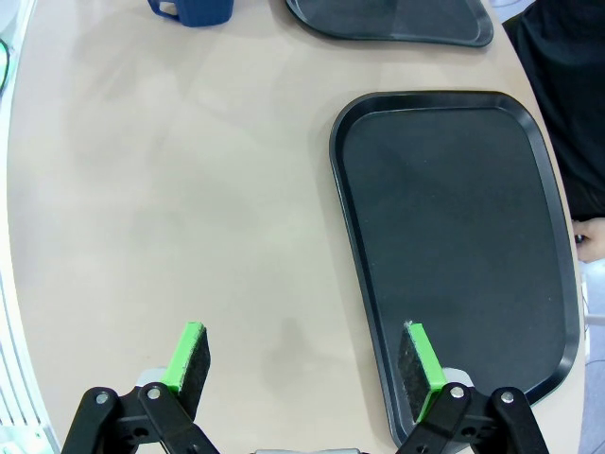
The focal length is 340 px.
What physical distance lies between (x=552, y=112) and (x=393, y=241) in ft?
1.028

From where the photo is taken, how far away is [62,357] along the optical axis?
0.736 feet

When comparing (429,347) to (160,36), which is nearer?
(429,347)

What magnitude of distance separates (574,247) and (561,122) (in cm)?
16.4

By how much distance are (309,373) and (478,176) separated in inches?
9.54

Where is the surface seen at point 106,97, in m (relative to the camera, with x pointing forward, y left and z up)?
(0.254, 0.178, 0.124)

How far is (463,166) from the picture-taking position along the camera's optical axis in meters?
0.301

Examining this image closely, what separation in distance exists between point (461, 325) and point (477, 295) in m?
0.033

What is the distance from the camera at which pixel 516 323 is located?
0.293m

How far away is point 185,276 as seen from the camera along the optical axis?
251 mm

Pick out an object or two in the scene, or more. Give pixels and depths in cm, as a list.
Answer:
- mug [194, 12]: 25.1 cm

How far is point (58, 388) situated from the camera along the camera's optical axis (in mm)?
220

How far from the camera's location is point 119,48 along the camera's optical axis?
0.853ft

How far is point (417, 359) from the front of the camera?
0.346ft

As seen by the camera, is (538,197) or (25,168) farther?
(538,197)

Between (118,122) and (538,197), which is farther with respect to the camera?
(538,197)

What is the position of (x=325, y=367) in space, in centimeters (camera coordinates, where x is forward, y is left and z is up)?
(26.1, -1.8, -10.7)

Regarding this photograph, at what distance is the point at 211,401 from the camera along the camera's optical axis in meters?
0.243
